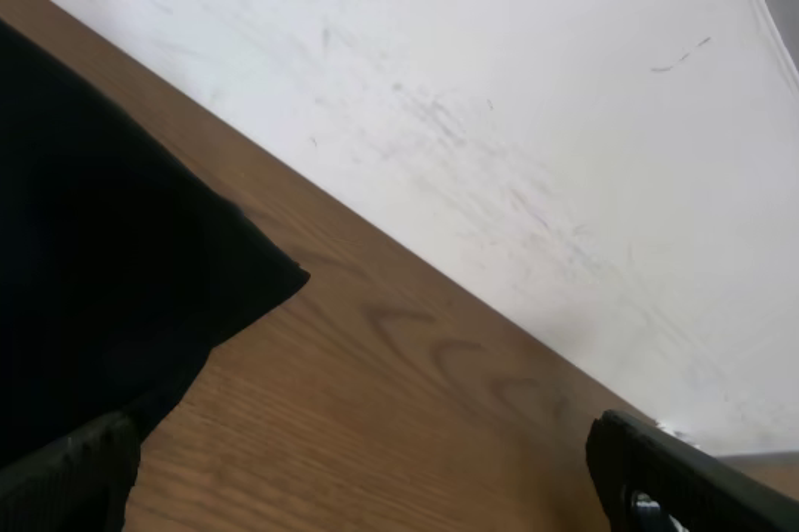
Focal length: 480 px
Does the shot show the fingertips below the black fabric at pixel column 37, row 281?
Yes.
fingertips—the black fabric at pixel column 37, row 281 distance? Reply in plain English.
The gap between the jaw tips and the black fabric at pixel column 37, row 281 is about 8.3 inches.
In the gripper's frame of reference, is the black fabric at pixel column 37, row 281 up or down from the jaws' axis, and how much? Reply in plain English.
In the gripper's own frame, the vertical correction needed to align with the black fabric at pixel column 37, row 281 is 1.4 inches down.
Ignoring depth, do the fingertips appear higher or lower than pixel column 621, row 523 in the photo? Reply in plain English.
The fingertips are higher in the photo.
